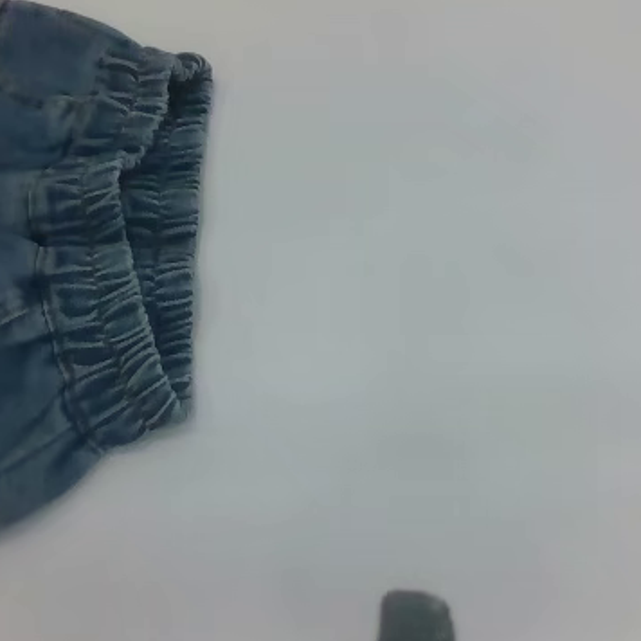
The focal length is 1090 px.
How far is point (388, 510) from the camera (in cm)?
44.4
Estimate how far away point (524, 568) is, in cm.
42.6
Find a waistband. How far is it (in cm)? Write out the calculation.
Pixel: (121, 254)
Endpoints: (36, 241), (194, 251)
Size in pixels = sqrt((194 - 36)^2 + (251 - 241)^2) = 158 px
True size: about 7.1 cm
Distance from the camera = focal length * true size / size in pixels = 1090 * 7.1 / 158 = 49.0 cm
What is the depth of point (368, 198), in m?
0.532
